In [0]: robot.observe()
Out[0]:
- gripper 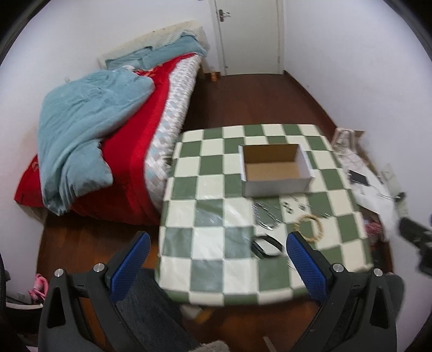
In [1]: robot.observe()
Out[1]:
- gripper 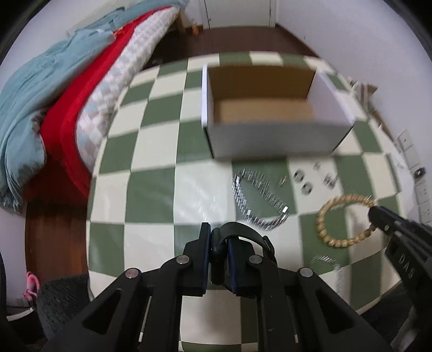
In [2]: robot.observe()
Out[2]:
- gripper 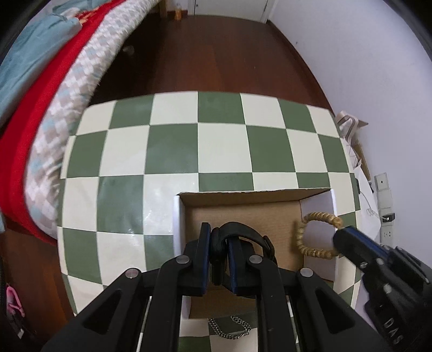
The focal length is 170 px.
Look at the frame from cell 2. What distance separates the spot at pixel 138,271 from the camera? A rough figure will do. 69mm.
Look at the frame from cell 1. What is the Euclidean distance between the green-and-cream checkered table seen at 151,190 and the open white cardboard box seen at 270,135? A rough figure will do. 165mm.
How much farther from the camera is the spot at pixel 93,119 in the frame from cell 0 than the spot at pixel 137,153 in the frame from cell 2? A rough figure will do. 302mm.
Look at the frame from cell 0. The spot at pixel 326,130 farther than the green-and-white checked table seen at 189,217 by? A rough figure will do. 773mm.
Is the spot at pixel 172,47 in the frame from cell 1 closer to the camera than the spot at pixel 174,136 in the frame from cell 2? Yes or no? No.
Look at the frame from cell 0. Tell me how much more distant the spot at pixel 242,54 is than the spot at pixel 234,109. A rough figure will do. 277mm.
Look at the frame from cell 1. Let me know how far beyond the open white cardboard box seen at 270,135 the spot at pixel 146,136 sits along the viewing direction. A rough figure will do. 71mm.
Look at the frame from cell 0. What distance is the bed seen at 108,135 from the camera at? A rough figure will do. 586mm.
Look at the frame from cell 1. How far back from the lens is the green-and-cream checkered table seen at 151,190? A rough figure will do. 211mm.
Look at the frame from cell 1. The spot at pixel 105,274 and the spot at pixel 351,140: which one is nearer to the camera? The spot at pixel 105,274.
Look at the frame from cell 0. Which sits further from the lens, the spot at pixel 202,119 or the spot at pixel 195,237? The spot at pixel 202,119.
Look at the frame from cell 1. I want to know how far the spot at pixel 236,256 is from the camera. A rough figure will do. 83mm.
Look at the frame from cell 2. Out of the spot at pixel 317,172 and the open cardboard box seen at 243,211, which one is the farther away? The spot at pixel 317,172.
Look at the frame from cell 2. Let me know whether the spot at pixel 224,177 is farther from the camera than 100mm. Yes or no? Yes.
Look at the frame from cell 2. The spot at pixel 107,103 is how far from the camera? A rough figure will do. 227mm.
